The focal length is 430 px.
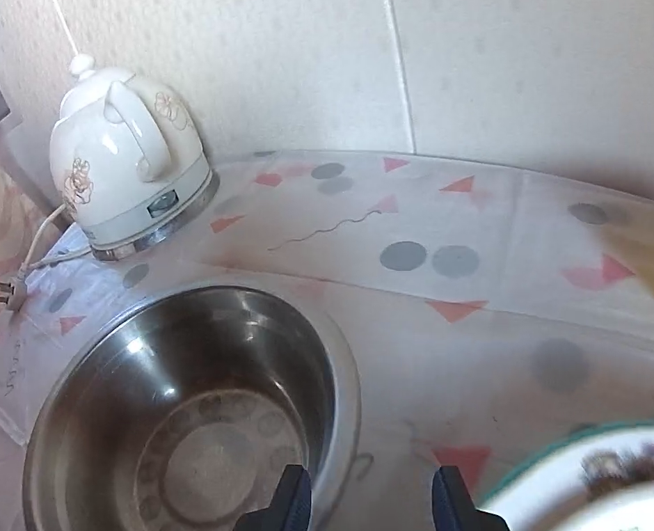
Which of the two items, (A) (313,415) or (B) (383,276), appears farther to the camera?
(B) (383,276)

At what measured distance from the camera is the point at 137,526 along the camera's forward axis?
175 millimetres

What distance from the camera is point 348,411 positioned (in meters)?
0.147

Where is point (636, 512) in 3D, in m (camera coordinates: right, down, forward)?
(0.110, 0.082, 0.103)

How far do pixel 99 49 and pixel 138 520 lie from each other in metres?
0.505

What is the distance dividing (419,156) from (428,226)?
0.368 ft

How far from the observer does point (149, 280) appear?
1.096ft

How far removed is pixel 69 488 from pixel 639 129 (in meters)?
0.461

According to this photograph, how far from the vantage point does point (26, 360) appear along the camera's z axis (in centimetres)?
31.1

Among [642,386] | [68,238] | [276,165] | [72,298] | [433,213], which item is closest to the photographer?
[642,386]

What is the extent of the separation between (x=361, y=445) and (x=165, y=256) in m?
0.250

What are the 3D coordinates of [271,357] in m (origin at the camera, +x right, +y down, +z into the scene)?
(-0.028, 0.045, 0.209)

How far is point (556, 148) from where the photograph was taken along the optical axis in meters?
0.324

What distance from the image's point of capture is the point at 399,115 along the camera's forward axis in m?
0.374

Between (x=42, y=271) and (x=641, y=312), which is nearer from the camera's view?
(x=641, y=312)

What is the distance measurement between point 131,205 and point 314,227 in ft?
0.552

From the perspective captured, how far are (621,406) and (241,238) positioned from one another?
0.288 metres

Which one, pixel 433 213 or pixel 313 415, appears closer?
pixel 313 415

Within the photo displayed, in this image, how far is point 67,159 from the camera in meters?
0.324

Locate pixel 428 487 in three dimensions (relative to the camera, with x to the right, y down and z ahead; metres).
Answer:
(0.043, 0.093, 0.161)

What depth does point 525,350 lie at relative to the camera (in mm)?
201

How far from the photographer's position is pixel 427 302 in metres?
0.242

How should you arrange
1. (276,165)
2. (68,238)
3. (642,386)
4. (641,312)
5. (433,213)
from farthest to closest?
(68,238) → (276,165) → (433,213) → (641,312) → (642,386)
